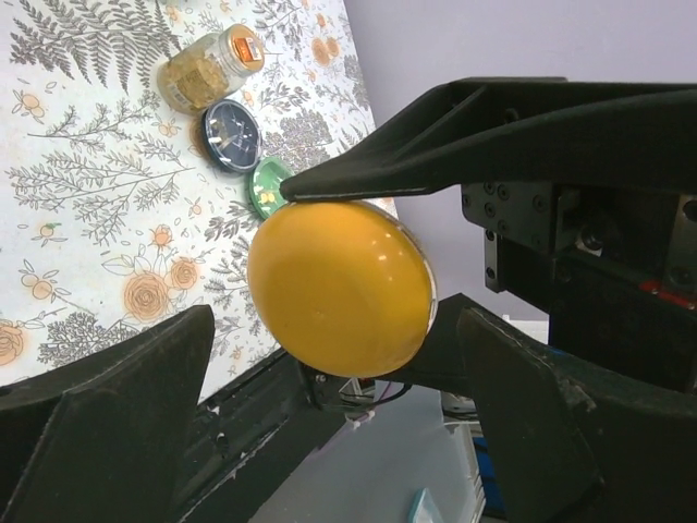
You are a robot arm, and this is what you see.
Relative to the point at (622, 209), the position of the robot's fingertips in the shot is lower.
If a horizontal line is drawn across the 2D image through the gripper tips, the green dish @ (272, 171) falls above it.
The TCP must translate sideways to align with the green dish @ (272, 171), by 8 cm left.
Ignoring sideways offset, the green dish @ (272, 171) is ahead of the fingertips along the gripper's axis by 30 cm.
